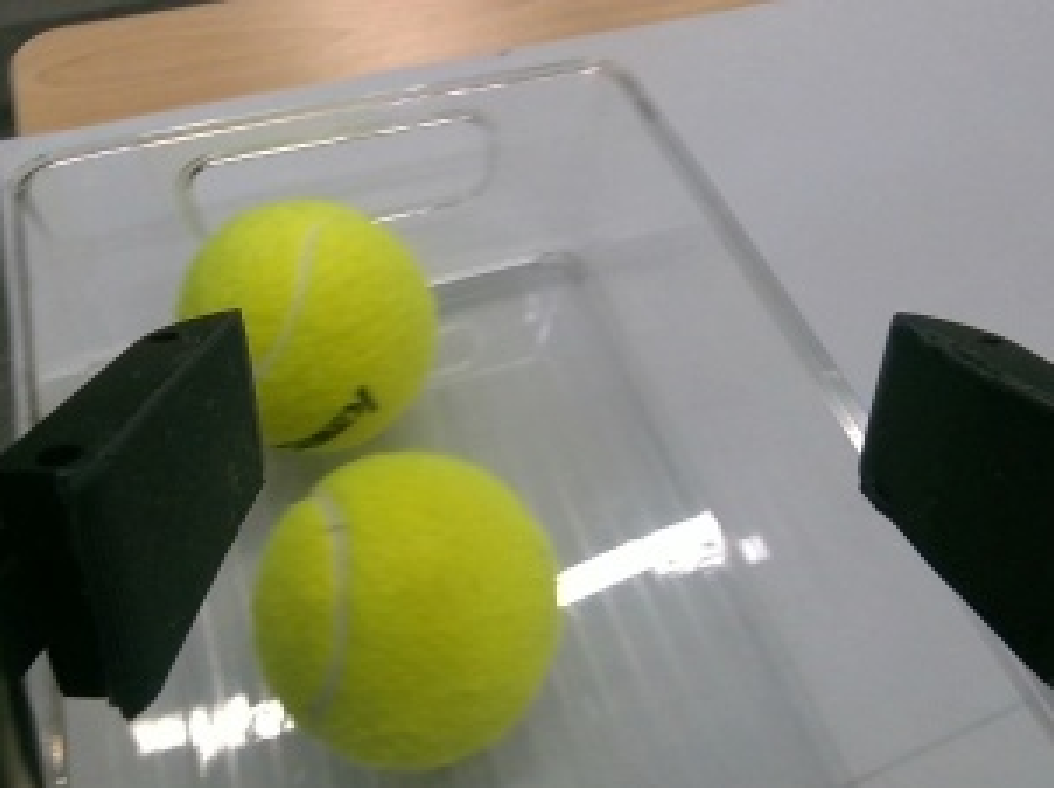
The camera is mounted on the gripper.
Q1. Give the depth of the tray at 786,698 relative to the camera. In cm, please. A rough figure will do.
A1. 20 cm.

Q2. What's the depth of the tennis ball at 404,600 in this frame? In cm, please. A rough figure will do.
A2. 14 cm.

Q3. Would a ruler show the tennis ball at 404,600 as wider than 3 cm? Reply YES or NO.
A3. YES.

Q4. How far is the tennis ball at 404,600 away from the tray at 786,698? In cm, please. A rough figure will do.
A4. 11 cm.

